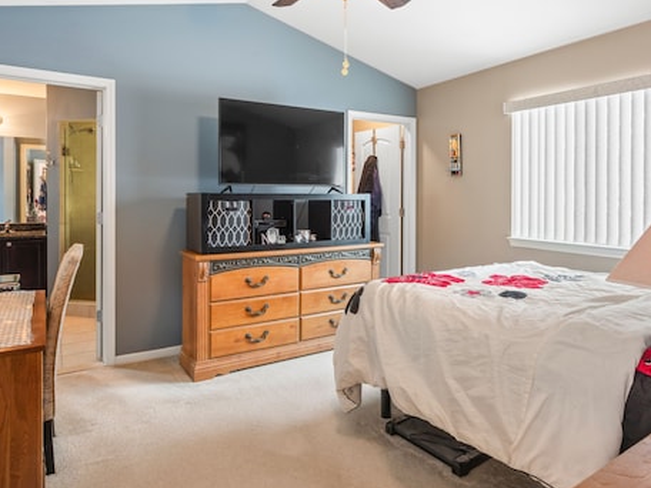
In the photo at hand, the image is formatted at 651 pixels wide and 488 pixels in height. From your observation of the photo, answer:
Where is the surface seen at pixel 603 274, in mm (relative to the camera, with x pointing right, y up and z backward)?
(1855, -205, -3207)

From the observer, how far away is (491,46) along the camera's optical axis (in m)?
3.97

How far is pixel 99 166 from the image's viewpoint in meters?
3.60

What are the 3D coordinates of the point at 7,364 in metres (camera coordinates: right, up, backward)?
(-1.05, -0.40, -1.61)

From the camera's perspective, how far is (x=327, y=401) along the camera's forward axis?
299cm

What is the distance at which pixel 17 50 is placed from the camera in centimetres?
326

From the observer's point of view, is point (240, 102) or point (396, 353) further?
point (240, 102)

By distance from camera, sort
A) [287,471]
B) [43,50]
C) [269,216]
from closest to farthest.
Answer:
[287,471]
[43,50]
[269,216]

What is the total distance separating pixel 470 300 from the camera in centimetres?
225

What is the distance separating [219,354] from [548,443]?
2358 millimetres

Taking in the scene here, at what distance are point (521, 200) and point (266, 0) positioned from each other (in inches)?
108

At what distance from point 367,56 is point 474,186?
63.6 inches

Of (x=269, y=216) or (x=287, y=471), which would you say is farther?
(x=269, y=216)

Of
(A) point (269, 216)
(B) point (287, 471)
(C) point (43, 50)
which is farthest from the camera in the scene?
(A) point (269, 216)

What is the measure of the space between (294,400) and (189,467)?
88 centimetres

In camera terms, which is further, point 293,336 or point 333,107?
point 333,107

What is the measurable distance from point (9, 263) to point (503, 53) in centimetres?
527

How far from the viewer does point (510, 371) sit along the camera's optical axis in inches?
72.5

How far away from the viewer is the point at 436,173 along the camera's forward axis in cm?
495

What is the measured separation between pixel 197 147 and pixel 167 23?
3.17 ft

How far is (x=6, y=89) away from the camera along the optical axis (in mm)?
5424

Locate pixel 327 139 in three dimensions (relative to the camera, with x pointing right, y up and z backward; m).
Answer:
(0.02, 0.91, -4.21)

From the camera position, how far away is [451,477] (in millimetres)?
2138
